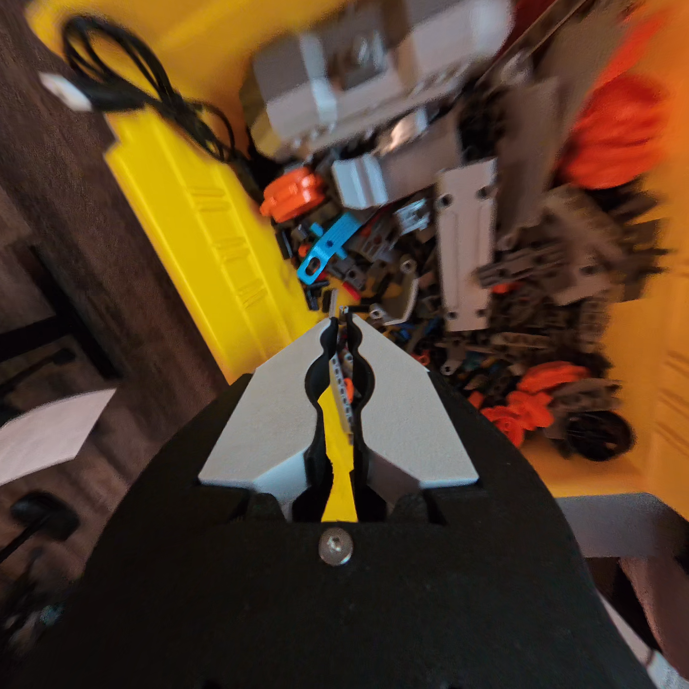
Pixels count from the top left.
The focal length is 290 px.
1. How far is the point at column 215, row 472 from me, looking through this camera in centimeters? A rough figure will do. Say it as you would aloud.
Seven centimetres
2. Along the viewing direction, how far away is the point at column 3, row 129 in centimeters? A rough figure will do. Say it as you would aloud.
Eighty-seven centimetres
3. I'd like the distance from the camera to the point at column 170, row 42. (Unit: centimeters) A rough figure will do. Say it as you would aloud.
Ten centimetres
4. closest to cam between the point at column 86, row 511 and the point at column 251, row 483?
The point at column 251, row 483
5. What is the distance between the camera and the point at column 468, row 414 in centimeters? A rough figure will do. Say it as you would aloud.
Eight centimetres
